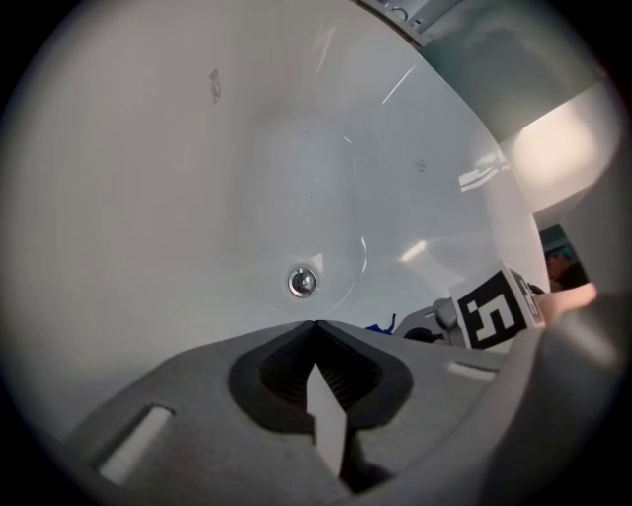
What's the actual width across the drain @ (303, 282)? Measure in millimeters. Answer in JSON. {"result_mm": 66}
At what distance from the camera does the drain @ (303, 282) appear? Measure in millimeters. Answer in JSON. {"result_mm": 346}
